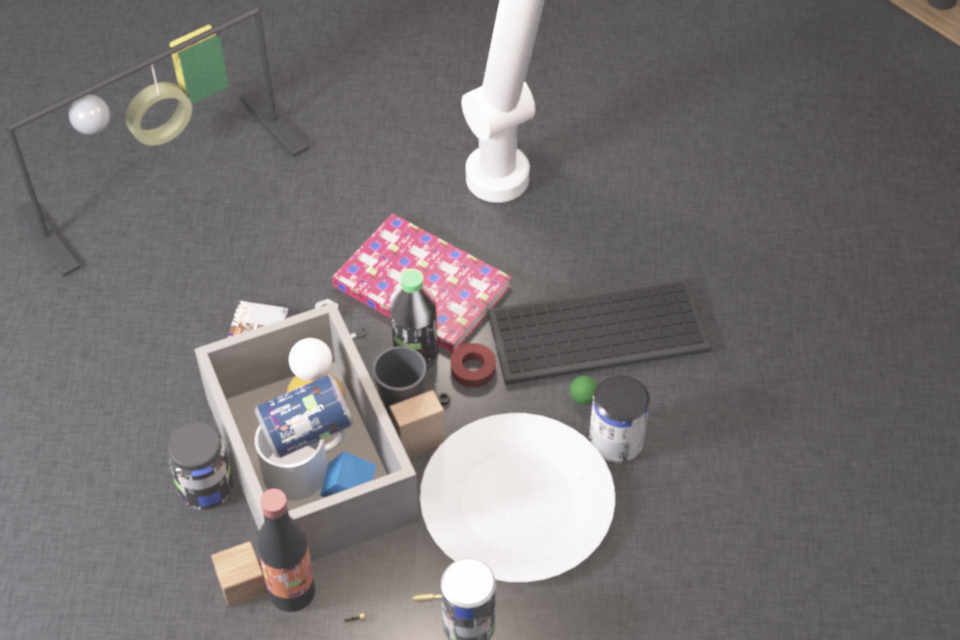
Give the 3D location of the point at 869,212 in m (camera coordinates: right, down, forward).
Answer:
(0.599, -0.165, 2.400)

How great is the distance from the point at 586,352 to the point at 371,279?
1.104ft

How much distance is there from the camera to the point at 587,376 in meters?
2.176

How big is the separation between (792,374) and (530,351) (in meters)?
0.374

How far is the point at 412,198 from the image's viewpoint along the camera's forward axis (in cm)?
241.9

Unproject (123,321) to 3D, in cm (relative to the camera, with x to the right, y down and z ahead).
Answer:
(-52.0, 0.2, 227.7)

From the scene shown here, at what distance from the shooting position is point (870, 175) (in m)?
2.446

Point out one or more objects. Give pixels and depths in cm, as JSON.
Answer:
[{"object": "cup", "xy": [399, 375], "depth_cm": 215.0}, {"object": "bottle", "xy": [415, 317], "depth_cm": 212.1}]

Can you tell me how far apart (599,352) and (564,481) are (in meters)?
0.215

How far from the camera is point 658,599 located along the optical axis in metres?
2.006

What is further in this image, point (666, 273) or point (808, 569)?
point (666, 273)

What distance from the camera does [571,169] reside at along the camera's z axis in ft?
8.055

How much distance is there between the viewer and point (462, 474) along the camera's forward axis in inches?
83.13

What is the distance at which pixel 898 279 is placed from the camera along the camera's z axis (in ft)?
7.615

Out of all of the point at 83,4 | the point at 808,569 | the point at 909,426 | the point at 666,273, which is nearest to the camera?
the point at 808,569

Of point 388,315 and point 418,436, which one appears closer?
point 418,436

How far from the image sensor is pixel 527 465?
6.966 ft

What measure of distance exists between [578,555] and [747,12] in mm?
1105
